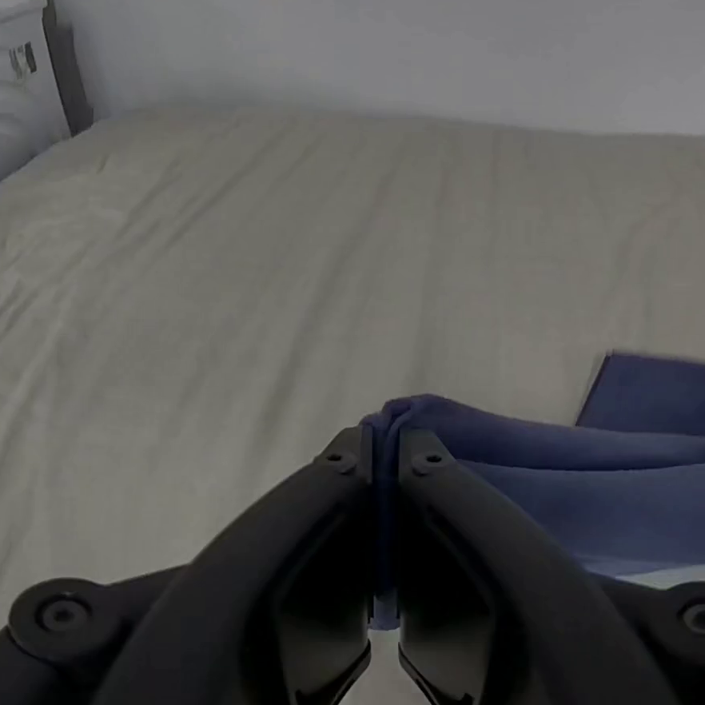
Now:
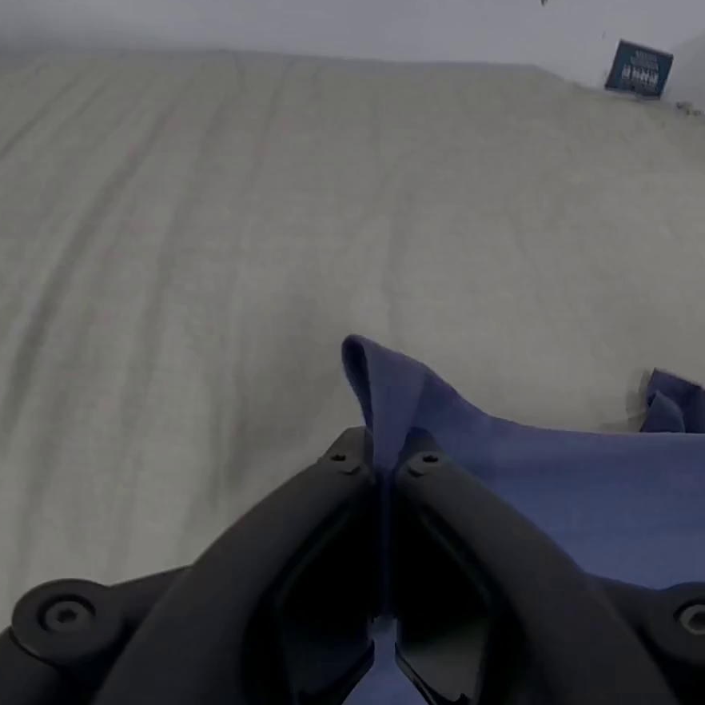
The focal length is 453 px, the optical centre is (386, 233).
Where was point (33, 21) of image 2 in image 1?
[225, 77]
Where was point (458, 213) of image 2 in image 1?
[693, 288]
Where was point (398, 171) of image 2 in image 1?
[631, 245]
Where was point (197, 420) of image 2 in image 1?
hidden
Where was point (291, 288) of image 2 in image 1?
[556, 360]
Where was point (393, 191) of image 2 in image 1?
[631, 265]
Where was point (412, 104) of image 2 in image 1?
[625, 177]
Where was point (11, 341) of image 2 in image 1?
[251, 396]
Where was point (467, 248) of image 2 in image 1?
out of view
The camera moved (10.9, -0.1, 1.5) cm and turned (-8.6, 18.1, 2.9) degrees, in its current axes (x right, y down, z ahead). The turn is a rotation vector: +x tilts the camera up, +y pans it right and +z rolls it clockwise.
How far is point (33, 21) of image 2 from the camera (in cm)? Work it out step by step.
Same point in image 1: (225, 77)
Lens distortion: too large to triangulate
Estimated depth ≈ 73.5 cm
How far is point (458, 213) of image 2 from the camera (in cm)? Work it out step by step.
Same point in image 1: (693, 288)
Lens distortion: too large to triangulate
Estimated depth ≈ 48.9 cm
